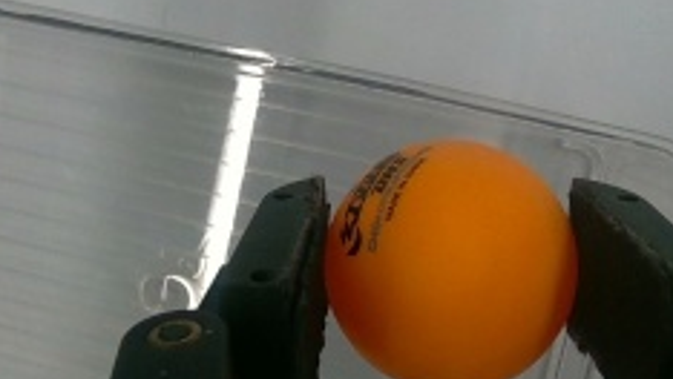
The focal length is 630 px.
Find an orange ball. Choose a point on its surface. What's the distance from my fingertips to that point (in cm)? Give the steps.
Where the fingertips would meet: at (447, 231), depth ≈ 11.4 cm
Orange ball: at (450, 248), depth ≈ 7.6 cm
Forward = object depth - fingertip depth = 7.6 - 11.4 = -3.8 cm
Right of the fingertips ≈ -0.3 cm
Down from the fingertips ≈ 0.0 cm
Straight-line distance = √(forward² + right² + down²) = √((-3.8)² + (-0.3)² + 0.0²) = 3.8 cm
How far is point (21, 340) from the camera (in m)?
0.221
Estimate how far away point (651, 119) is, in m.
0.185
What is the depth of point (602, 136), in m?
0.187
